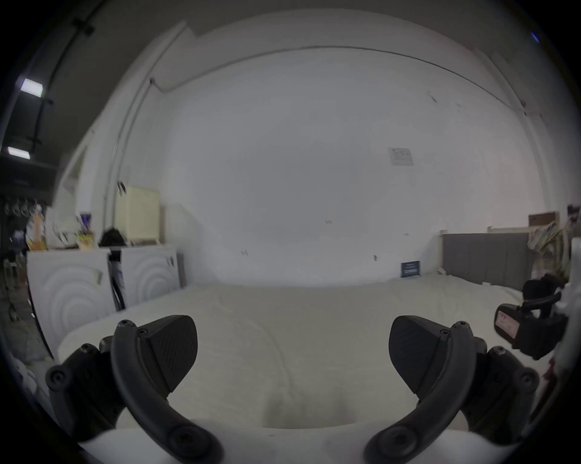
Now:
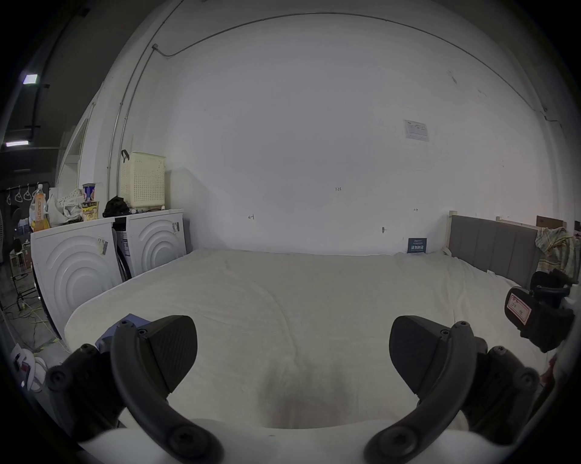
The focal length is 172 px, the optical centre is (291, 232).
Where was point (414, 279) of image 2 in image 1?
[408, 303]
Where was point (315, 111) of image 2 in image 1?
[303, 146]
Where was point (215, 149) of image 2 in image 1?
[208, 186]
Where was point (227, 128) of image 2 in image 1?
[220, 165]
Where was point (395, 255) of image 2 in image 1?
[389, 281]
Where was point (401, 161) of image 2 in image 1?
[387, 189]
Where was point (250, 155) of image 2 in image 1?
[241, 192]
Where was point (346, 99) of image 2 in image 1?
[331, 132]
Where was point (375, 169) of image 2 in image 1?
[363, 198]
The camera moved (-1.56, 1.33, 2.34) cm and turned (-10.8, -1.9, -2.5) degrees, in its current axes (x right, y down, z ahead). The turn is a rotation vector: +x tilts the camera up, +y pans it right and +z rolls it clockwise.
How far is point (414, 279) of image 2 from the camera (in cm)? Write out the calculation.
Same point in image 1: (408, 303)
Lens distortion: too large to triangulate
Estimated depth: about 67.2 cm
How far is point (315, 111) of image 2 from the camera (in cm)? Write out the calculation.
Same point in image 1: (303, 146)
Lens distortion: too large to triangulate
Estimated depth: about 109.1 cm
